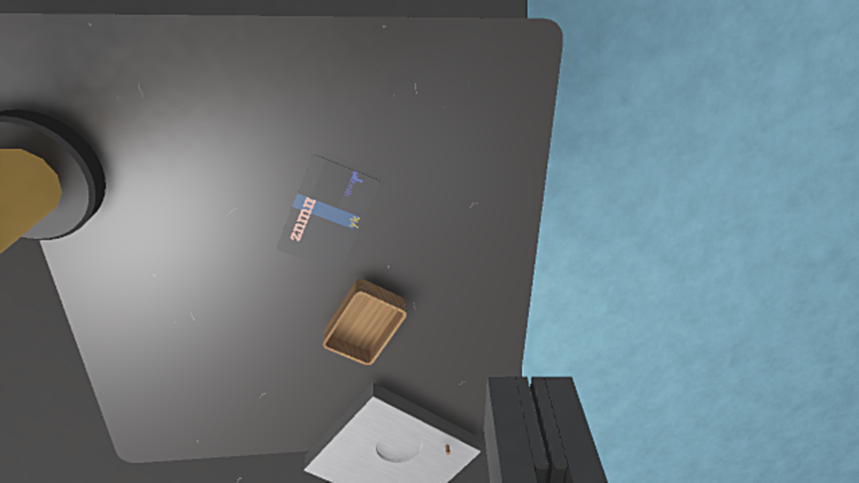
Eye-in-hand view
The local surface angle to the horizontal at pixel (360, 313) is 0 degrees.
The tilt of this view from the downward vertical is 28 degrees.
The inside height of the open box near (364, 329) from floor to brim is 0.7 inches.
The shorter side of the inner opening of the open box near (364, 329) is 1.7 inches.
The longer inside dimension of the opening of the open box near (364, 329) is 2.4 inches.
